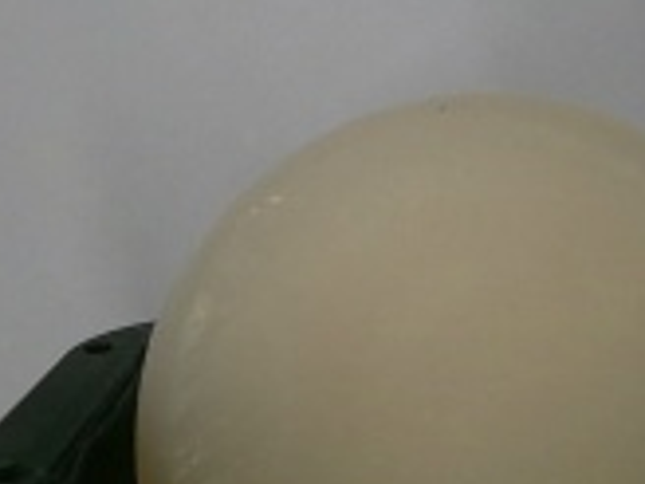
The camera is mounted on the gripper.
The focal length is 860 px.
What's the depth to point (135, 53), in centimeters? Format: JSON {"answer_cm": 12.0}
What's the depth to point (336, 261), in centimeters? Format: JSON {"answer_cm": 7.5}
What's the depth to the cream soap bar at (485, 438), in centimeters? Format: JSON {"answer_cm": 6.9}
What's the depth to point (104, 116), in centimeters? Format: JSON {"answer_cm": 12.0}
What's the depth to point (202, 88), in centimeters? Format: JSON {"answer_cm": 11.8}
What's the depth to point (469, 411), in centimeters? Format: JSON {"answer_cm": 7.0}
